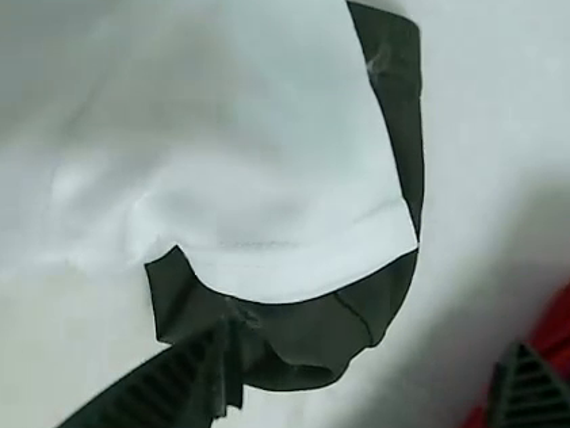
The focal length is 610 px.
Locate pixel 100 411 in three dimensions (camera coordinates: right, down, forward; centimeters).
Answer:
(-3.0, 3.2, 9.7)

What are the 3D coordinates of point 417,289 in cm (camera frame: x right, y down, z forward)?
(4.5, 2.6, 20.8)

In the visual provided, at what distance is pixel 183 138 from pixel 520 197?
112 mm

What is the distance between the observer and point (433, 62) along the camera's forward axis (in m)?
0.20

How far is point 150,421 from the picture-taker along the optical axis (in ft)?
0.32

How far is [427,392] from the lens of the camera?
0.22 meters

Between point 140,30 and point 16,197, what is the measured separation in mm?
63

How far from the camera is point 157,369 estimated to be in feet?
0.36

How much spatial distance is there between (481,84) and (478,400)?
11.0cm

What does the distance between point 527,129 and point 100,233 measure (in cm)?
14.0

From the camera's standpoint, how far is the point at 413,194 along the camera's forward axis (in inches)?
7.77

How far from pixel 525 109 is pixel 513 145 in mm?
12

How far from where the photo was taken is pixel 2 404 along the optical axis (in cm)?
20.4

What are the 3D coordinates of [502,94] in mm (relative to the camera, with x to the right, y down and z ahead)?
(69, -38, 198)

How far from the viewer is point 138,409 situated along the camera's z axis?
0.325ft

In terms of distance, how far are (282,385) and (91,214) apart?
0.08 metres

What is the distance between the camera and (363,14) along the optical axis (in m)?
0.19

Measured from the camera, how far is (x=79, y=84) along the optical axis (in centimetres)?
18.4
